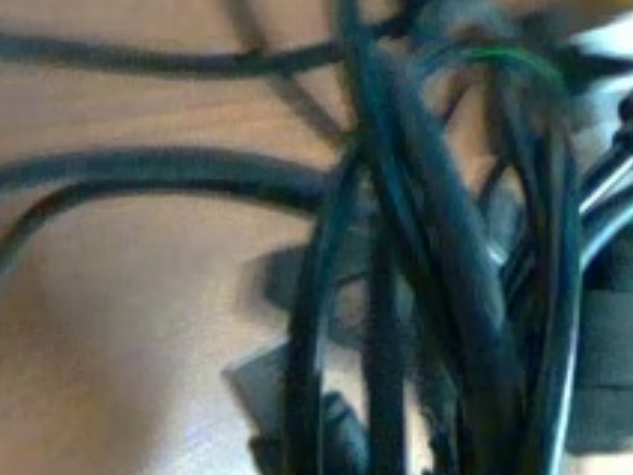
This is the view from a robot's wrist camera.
i need the depth for pixel <25, 312>
(Unit: centimetres)
Around 34.9 cm
Check if pixel <129, 180> is closer to camera than pixel <43, 422>. Answer yes or no.
No
Would you say pixel <120, 120> or pixel <61, 416> is farther from the camera?
Pixel <120, 120>
Which one is less deep in the scene, pixel <31, 407> or pixel <123, 49>?
Pixel <31, 407>
What's the distance between pixel <61, 416> and pixel <31, 407> in centimetres?
Around 1.1 cm
